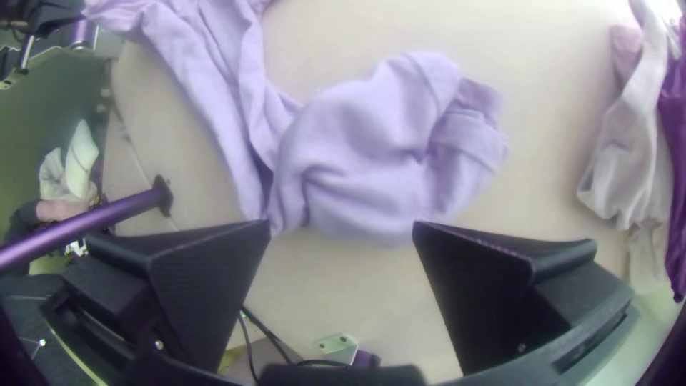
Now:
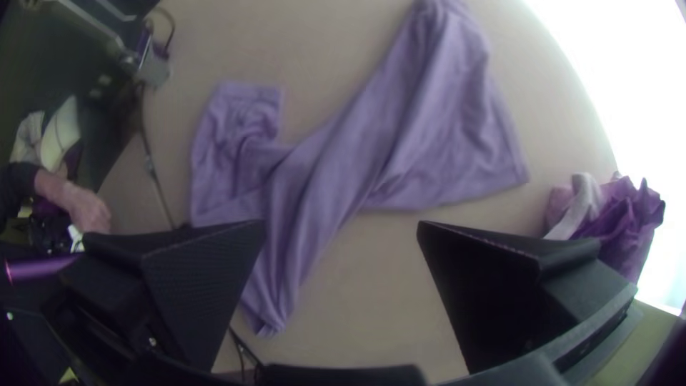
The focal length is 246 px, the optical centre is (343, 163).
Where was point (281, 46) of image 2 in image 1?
out of view
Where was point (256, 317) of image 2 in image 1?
hidden
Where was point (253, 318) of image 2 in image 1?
hidden
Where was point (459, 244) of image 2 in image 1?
on the gripper
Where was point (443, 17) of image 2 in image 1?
out of view
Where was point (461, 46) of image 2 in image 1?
out of view
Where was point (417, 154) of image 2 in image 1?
out of view
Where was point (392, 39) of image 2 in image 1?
out of view
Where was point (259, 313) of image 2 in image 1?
hidden
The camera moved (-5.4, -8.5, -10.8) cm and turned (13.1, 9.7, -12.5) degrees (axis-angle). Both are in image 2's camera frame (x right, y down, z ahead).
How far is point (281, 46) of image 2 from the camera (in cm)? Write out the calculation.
Match in image 1: out of view, so can't triangulate
Depth: about 33.7 cm
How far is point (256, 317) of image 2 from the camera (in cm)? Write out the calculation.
Match in image 1: hidden, so can't triangulate
Depth: about 28.8 cm
